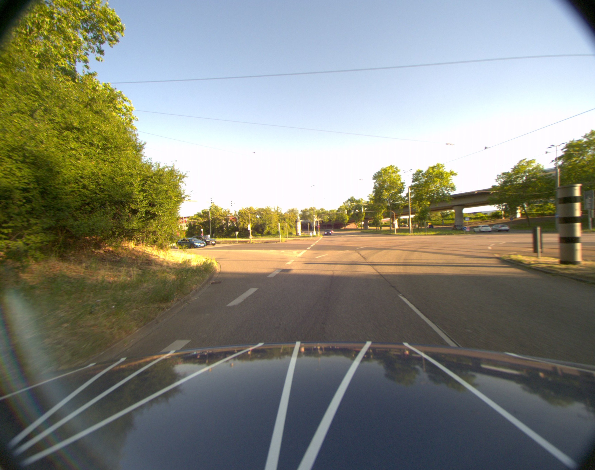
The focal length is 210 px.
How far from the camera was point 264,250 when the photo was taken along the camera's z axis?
2001cm

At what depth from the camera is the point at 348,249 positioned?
1644 cm

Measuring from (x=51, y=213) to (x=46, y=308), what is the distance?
296 cm

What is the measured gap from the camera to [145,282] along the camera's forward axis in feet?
18.8

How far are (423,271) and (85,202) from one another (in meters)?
10.8

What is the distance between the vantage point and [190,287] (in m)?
6.49

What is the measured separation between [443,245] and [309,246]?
11424 millimetres

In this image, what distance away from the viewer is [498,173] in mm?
56714

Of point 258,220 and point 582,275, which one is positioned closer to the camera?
point 582,275

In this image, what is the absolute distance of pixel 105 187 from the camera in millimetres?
6131

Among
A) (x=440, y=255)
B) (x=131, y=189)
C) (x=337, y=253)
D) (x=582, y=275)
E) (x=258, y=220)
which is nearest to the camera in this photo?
(x=582, y=275)

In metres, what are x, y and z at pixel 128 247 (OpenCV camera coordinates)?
(-8.62, 0.54, 10.58)

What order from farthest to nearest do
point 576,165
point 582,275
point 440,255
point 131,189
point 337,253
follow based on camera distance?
point 576,165
point 337,253
point 440,255
point 131,189
point 582,275

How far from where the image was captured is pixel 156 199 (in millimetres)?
8630

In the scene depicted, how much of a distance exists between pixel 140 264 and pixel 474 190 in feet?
310

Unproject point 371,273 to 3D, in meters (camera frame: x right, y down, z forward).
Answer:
(2.70, 1.33, 7.77)

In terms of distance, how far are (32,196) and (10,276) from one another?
70.8 inches

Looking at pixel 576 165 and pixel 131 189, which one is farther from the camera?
pixel 576 165

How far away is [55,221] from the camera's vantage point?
4999 millimetres

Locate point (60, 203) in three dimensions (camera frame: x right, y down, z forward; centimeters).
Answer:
(-598, -85, 524)

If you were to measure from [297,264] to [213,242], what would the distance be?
24095 mm

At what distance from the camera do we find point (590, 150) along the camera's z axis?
1474 inches

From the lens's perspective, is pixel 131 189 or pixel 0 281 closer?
pixel 0 281
